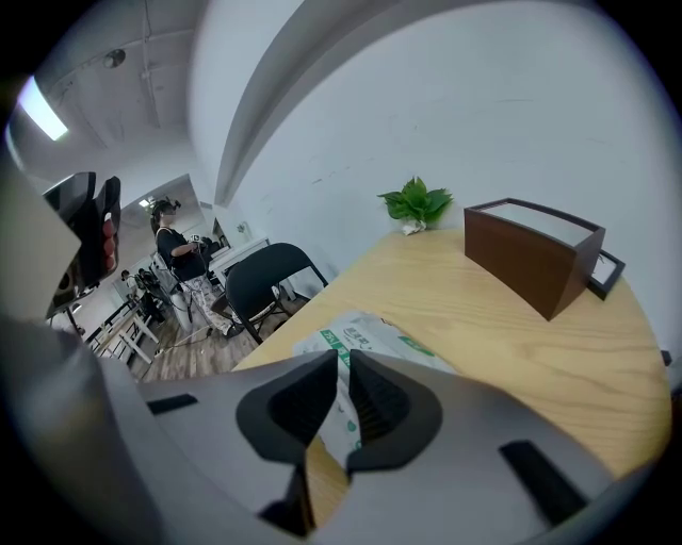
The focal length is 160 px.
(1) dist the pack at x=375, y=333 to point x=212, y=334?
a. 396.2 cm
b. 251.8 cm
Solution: b
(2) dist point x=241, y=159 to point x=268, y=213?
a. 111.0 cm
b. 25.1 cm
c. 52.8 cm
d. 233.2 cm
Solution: c
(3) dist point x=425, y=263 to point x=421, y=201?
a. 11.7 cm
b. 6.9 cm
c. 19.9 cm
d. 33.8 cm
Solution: c
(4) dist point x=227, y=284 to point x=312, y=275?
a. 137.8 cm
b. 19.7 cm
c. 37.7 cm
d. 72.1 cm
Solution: d
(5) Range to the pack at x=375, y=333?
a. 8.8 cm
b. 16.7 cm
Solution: b
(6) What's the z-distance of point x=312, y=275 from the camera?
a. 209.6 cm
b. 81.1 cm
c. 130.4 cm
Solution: c
